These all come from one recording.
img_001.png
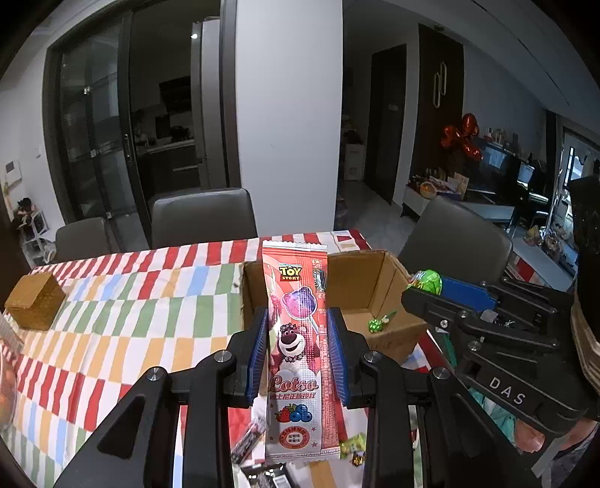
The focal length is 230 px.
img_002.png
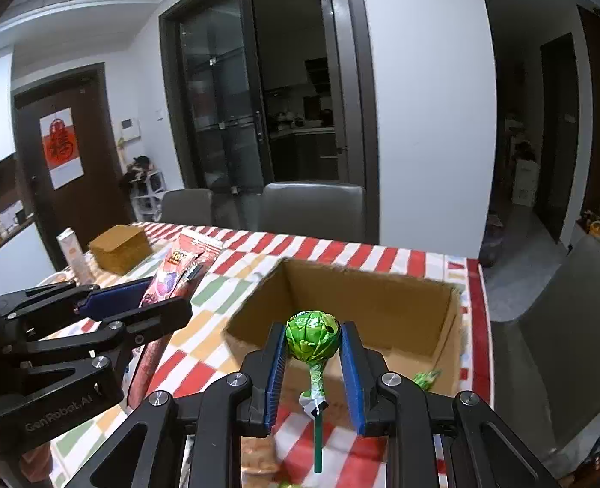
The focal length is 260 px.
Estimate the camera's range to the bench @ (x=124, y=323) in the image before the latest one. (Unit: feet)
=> 1.3 ft
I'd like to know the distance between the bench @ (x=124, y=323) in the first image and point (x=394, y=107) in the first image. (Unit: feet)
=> 10.3 ft
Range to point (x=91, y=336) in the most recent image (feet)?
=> 0.3 ft
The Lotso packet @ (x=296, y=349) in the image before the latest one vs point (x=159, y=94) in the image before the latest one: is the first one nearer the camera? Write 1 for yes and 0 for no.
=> 1
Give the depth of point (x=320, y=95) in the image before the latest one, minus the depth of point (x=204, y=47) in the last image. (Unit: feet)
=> -1.2 ft
